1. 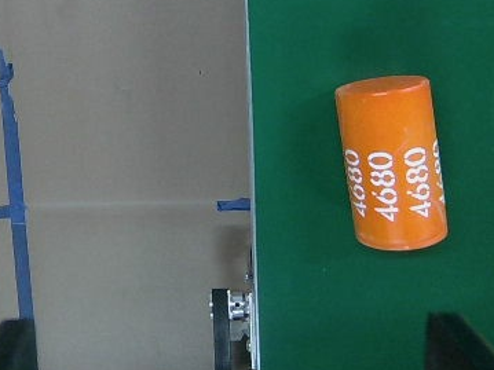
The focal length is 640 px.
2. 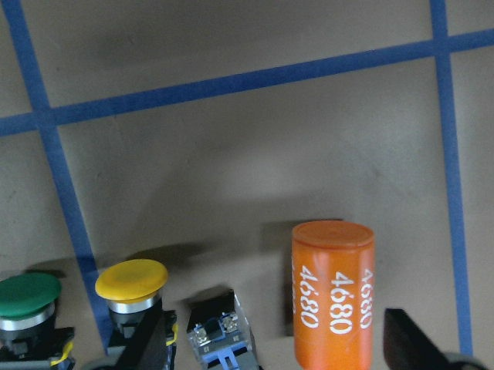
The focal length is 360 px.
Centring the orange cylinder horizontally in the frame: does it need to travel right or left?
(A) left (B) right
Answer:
A
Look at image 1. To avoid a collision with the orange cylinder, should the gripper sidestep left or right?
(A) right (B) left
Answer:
B
